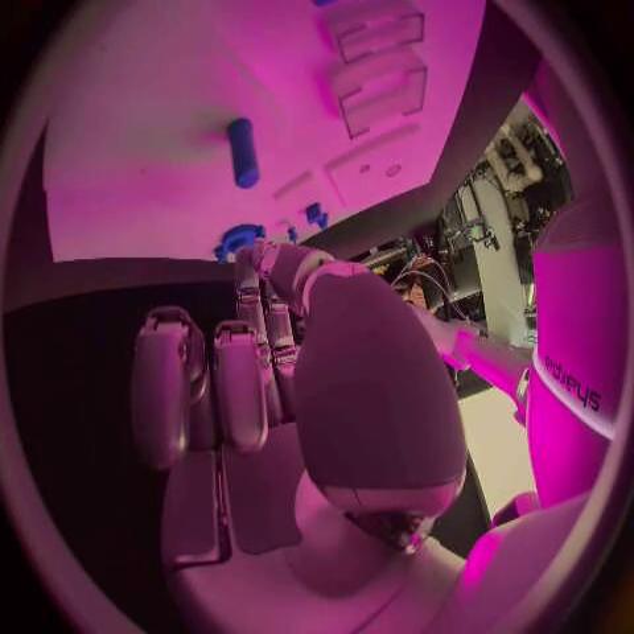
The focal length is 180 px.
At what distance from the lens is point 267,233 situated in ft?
0.873

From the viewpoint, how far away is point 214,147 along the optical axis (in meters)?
0.097

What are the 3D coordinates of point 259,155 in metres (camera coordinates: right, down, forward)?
(-0.046, -0.111, 0.125)

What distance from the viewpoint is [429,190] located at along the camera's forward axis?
28.7 cm

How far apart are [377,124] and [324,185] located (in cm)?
9.0

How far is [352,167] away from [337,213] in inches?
4.34

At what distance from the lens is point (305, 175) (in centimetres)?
17.1

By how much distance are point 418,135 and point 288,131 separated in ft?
0.484

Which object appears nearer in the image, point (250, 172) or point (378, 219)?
point (250, 172)

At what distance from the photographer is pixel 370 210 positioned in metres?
0.319

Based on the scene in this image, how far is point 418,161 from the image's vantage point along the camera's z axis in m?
0.187

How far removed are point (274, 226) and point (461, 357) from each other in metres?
0.561

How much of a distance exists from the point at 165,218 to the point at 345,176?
0.205 meters

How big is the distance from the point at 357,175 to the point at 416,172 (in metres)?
0.116

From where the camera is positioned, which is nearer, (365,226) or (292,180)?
(292,180)

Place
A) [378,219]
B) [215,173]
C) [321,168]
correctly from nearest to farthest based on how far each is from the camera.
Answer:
1. [215,173]
2. [321,168]
3. [378,219]

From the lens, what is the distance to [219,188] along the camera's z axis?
0.139m

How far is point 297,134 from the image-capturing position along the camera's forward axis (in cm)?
11.8

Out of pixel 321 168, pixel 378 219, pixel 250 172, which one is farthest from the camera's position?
pixel 378 219

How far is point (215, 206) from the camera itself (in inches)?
6.30

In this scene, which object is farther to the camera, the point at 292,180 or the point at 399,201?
the point at 399,201

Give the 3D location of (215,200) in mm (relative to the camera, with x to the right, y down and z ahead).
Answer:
(-99, -95, 151)

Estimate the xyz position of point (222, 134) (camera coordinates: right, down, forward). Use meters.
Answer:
(-0.064, -0.104, 0.090)
